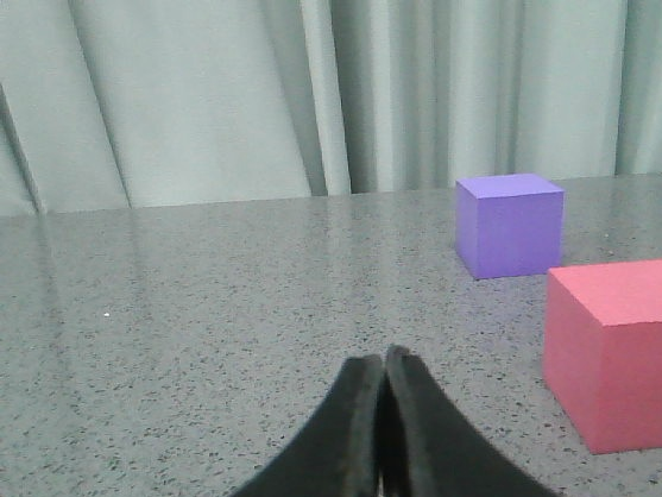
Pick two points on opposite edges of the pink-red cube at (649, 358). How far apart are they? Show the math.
True size ≈ 8.3 cm
Edges: (643, 260), (655, 447)
Apparent size = √((655 − 643)² + (447 − 260)²) = 187 px
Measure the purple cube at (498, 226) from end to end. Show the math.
True size ≈ 8.1 cm
Edges: (455, 226), (562, 226)
Apparent size = 562 − 455 = 107 px
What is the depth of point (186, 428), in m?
0.27
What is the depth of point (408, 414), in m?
0.09
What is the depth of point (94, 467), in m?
0.25
